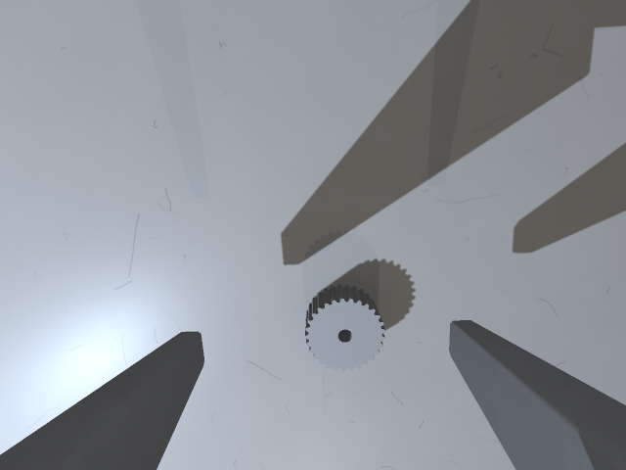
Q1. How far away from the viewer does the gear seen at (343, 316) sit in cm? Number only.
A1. 14.0

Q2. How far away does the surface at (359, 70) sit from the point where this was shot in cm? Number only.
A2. 13.3

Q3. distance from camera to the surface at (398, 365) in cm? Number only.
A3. 16.4

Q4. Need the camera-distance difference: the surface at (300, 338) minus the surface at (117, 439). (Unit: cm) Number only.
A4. 9.0

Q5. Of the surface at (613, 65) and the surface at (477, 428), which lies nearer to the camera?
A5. surface at (613, 65)

